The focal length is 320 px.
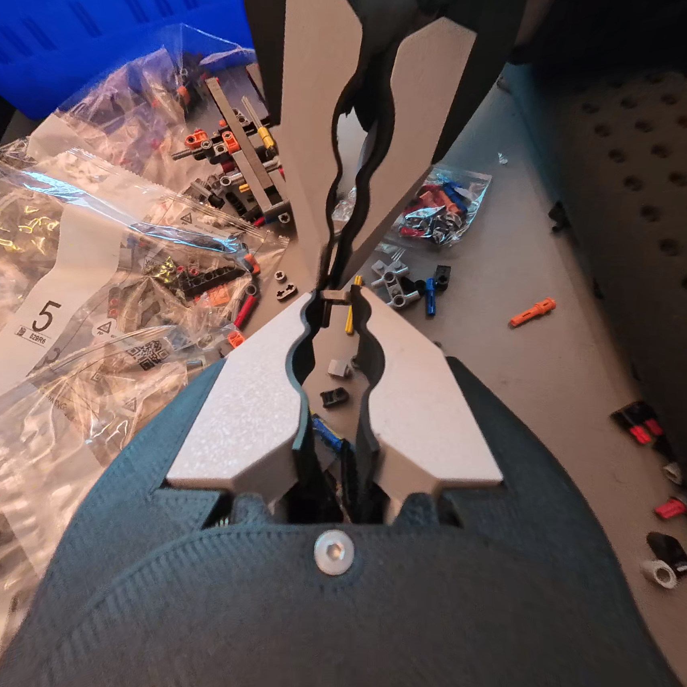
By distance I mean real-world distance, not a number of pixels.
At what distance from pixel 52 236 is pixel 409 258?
0.24 m

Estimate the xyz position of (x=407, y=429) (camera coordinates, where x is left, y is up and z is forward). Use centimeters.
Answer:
(-1.4, -1.9, 7.4)

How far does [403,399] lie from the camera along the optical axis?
0.267ft

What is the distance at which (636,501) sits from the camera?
0.15 m

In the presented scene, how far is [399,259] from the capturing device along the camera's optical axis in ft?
0.68

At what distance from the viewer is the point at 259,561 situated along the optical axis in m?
0.05

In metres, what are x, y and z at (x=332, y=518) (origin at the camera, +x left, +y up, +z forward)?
(0.006, -0.086, 0.164)

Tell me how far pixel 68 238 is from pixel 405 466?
0.830 feet

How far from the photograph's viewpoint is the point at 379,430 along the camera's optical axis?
7.3 centimetres

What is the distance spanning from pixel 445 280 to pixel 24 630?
0.20 meters

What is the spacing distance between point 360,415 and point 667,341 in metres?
0.16

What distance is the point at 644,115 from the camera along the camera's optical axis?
0.19 m

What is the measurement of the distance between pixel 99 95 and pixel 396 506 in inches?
15.13

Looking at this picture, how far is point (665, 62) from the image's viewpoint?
21.0cm

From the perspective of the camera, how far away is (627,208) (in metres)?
0.17

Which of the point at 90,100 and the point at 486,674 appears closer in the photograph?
the point at 486,674

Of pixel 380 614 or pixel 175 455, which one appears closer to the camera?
pixel 380 614

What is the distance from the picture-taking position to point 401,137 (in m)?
0.11

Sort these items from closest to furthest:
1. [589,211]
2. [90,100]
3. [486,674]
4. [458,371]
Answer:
1. [486,674]
2. [458,371]
3. [589,211]
4. [90,100]

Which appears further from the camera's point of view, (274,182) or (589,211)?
(274,182)

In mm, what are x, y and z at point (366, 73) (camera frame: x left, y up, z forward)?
(-9, 107, 123)

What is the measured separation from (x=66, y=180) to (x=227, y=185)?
4.38 inches

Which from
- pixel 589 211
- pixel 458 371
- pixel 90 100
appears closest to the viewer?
pixel 458 371
